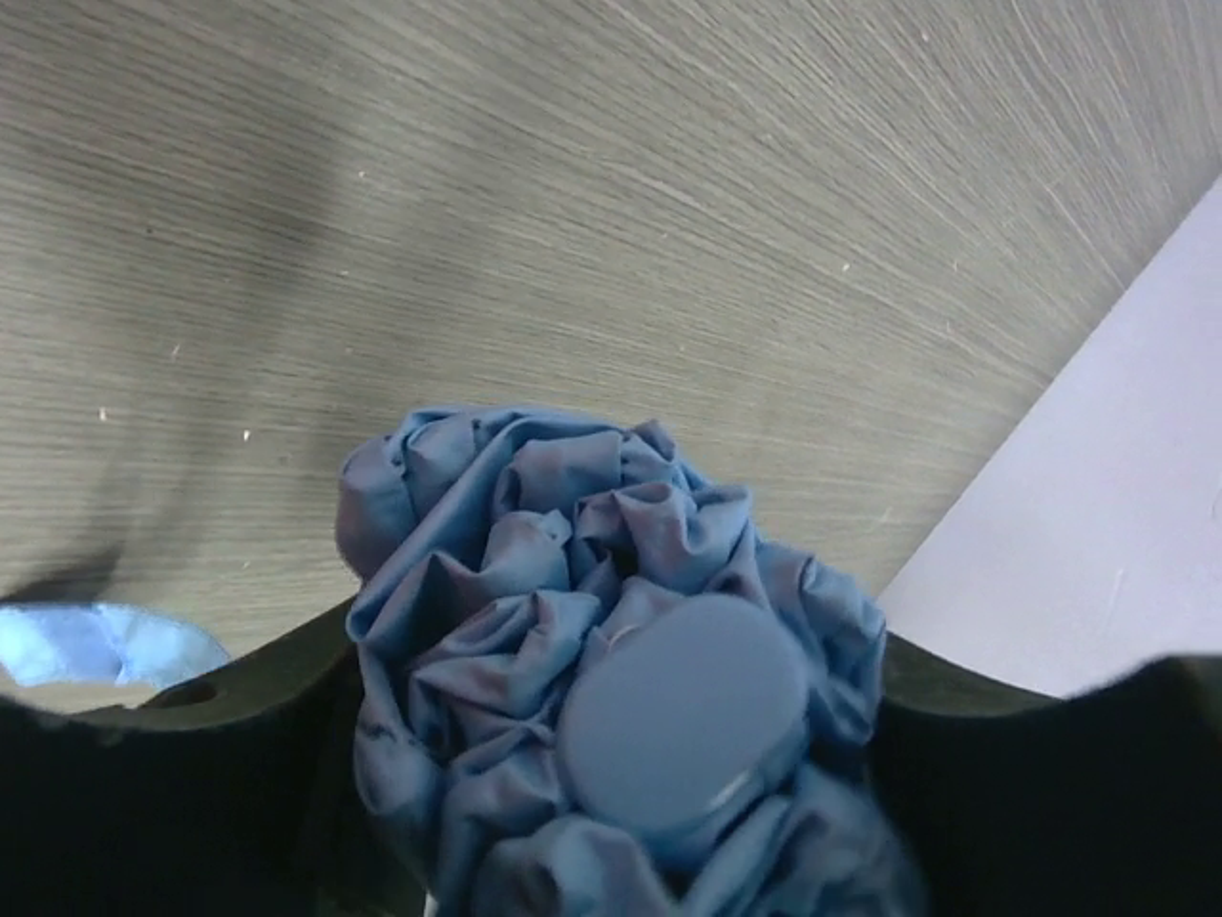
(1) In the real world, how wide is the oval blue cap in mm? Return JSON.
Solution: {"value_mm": 26}
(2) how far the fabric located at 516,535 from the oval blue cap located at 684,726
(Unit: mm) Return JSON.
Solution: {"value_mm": 32}
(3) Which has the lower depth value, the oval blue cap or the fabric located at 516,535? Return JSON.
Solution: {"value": "oval blue cap"}
